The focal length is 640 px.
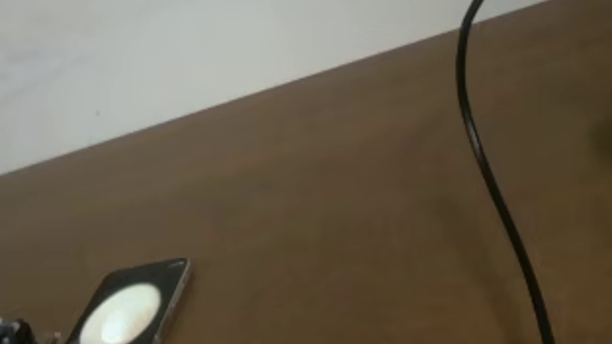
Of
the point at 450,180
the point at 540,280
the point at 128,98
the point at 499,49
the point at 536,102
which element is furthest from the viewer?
the point at 128,98

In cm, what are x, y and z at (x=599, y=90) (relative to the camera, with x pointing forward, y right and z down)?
(43.4, 20.8, -5.7)

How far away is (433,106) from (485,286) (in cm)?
20.5

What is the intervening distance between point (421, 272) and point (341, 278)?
50 millimetres

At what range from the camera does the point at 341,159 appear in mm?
495

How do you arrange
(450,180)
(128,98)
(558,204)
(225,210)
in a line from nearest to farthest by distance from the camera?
(558,204) < (450,180) < (225,210) < (128,98)

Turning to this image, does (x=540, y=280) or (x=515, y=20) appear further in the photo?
(x=515, y=20)

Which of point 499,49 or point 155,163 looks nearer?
point 499,49

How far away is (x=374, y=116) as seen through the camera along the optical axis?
527 millimetres

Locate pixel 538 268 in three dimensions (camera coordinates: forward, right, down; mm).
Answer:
(329, 122, 50)

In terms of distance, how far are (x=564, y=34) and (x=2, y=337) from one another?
20.45 inches

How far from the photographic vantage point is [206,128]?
64.0cm

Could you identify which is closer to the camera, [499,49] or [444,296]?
[444,296]

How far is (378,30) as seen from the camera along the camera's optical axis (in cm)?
61.3

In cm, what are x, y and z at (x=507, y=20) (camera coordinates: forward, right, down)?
(58.2, 19.1, -14.3)

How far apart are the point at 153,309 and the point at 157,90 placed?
1.023 feet

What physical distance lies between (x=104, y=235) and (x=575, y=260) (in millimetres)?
374

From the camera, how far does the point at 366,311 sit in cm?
35.3

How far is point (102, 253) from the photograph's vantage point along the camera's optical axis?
1.698 ft

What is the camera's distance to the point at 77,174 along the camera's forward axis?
26.38 inches

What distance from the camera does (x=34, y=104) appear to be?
69.5 cm

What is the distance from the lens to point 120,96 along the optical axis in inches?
26.83

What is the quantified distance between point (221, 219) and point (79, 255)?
129mm
